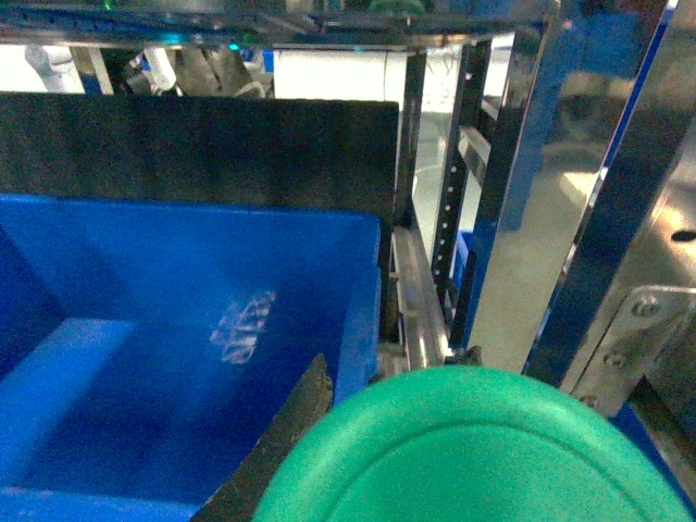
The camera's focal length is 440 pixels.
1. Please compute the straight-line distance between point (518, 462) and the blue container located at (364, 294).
roughly 262 mm
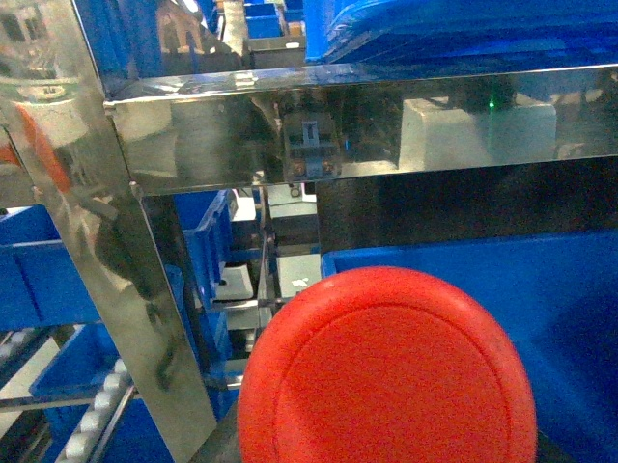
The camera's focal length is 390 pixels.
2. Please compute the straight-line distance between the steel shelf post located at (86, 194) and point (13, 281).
roughly 684 mm
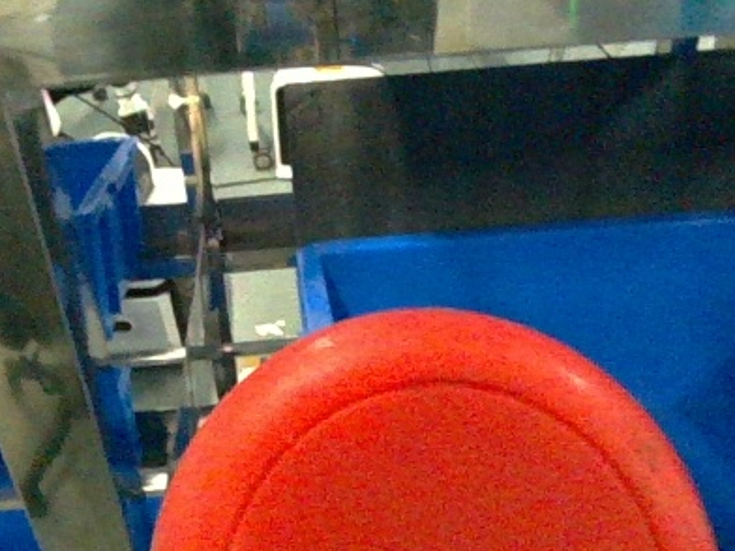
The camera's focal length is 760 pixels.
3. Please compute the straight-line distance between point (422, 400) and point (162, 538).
roughly 28 mm
